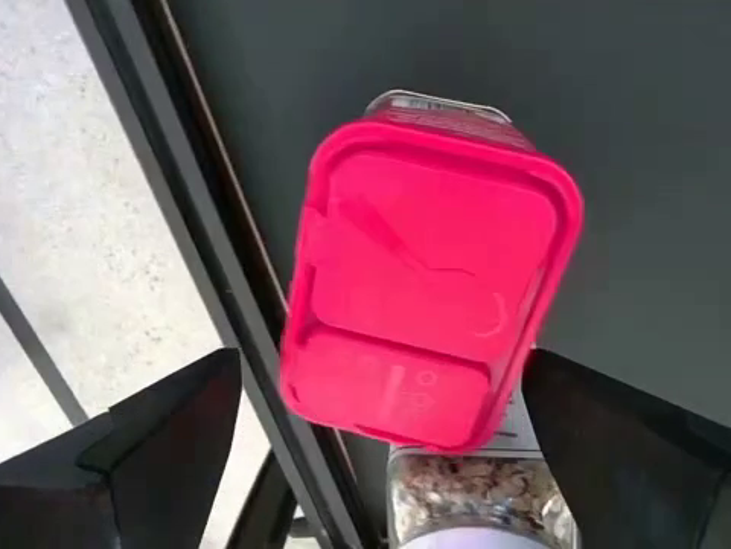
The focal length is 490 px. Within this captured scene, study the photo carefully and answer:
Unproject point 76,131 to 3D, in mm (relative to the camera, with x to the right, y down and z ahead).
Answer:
(-616, -304, 1023)

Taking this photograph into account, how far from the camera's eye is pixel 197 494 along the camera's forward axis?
3.16 inches

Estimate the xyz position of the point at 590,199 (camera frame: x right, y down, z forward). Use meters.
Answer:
(0.071, -0.024, 0.158)

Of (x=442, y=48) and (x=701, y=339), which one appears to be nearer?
(x=442, y=48)

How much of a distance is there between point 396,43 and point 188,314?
1125mm

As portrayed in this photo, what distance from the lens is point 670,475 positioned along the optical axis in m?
0.069

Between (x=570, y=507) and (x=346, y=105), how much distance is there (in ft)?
0.405

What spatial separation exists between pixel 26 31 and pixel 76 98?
152 mm

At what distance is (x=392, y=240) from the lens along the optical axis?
0.269 ft

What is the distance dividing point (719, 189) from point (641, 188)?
22mm

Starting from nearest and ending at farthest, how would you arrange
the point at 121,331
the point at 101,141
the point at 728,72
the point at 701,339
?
the point at 728,72 < the point at 701,339 < the point at 101,141 < the point at 121,331

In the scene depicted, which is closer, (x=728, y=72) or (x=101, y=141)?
(x=728, y=72)

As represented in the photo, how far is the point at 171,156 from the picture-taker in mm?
153

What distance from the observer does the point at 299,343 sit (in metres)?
0.092

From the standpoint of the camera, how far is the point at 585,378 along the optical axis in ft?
0.289

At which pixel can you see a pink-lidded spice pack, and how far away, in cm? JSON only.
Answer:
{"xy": [425, 290], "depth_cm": 8.5}

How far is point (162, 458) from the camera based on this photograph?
6.8 cm

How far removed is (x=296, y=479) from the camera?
197mm
